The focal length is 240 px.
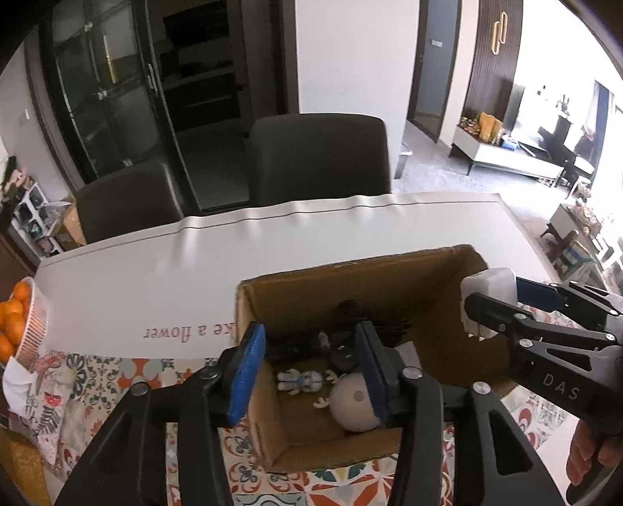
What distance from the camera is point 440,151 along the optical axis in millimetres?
2313

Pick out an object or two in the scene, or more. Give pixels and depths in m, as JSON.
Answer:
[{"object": "white power adapter", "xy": [489, 286], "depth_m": 0.129}, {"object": "open cardboard box", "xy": [431, 282], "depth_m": 0.251}]

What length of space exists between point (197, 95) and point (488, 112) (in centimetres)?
341.6

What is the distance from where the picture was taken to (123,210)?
0.473m

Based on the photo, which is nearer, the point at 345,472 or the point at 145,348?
the point at 345,472

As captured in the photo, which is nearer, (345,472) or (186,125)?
(345,472)

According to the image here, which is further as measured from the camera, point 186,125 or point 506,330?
point 186,125

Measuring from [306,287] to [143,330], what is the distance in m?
0.305

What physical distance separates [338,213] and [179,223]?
13.24 inches

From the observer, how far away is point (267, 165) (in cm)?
60.3

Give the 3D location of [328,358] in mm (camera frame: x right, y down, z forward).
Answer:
(20, 122, 262)

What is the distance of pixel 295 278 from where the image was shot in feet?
0.651

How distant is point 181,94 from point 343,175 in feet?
9.866

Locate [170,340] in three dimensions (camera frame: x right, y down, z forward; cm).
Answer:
(-21.5, 13.0, 30.8)

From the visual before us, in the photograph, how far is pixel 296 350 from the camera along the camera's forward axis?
10.48 inches

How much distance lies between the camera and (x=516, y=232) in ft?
1.477

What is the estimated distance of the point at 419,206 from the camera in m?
0.491

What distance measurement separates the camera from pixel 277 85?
104.5 centimetres
